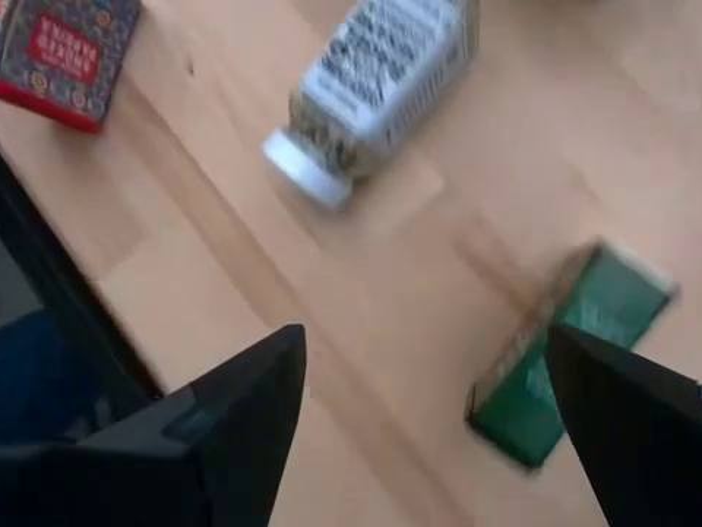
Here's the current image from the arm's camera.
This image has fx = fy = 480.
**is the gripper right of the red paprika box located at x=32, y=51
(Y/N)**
Y.

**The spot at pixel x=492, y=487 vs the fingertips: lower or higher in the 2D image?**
Lower.

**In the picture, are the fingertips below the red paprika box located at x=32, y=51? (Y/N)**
Y.

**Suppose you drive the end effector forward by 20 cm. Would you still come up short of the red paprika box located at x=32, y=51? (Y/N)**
N.

